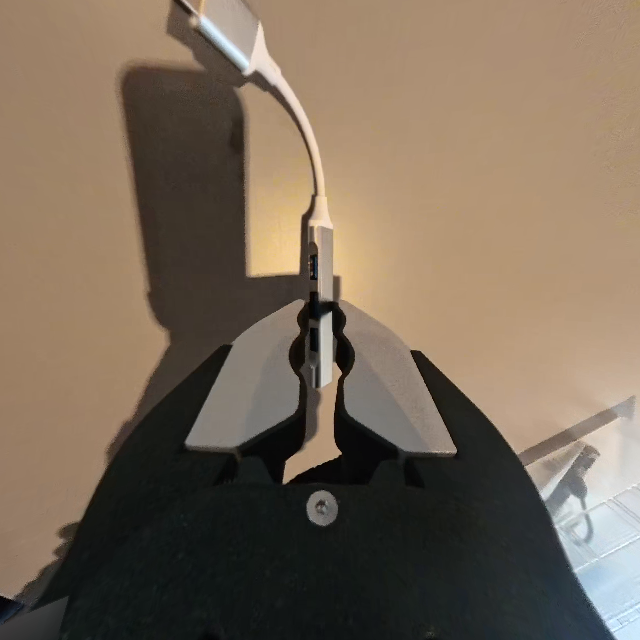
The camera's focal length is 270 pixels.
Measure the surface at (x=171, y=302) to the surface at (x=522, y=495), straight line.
0.156 meters

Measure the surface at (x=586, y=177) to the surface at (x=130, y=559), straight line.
0.264 meters

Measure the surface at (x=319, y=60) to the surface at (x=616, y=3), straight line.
0.155 meters

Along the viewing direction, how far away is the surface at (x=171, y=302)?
0.143 meters

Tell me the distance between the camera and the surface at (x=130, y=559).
0.043 meters

